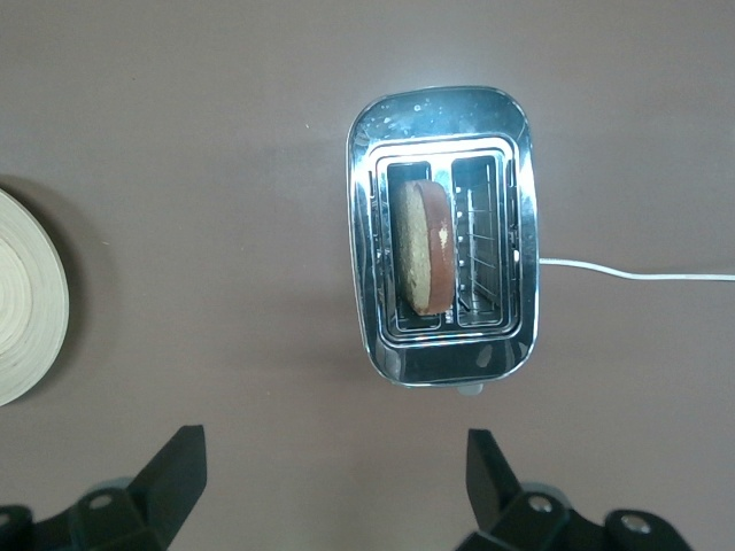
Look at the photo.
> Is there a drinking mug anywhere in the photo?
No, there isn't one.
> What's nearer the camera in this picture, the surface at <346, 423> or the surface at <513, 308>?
surface at <513, 308>
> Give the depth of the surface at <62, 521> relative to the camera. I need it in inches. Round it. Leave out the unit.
4
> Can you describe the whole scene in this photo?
Seen from above, a shiny metal-topped toaster sits on a plain brownish-grey surface with a slice of bread in its left slot and a white cord running off to the right. A pale round object is partly visible at the left edge. Two dark gripper fingers reach in from the bottom.
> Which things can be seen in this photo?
Toaster, bread slice, white cord, pale round object, two dark gripper fingers
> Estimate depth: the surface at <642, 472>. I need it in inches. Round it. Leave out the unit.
23
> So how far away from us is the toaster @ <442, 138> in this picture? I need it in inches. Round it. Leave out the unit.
14
